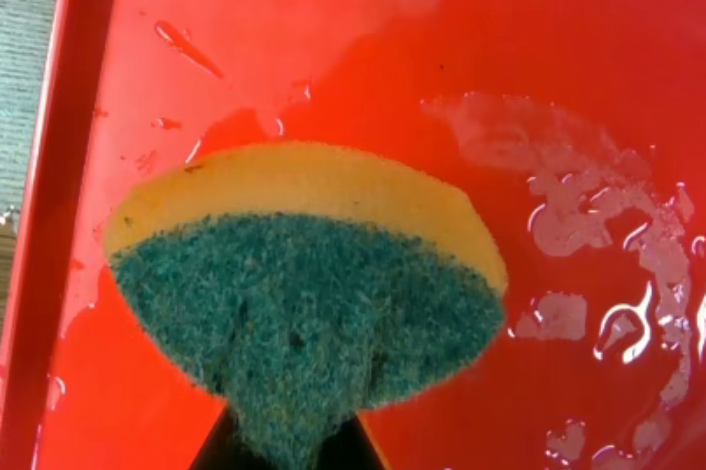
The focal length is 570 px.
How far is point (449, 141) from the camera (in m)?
0.20
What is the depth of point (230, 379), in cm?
7.4
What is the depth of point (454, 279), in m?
0.08
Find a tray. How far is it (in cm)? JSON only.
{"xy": [580, 49], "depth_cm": 20.6}
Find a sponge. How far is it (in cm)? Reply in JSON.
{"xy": [309, 267], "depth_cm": 7.2}
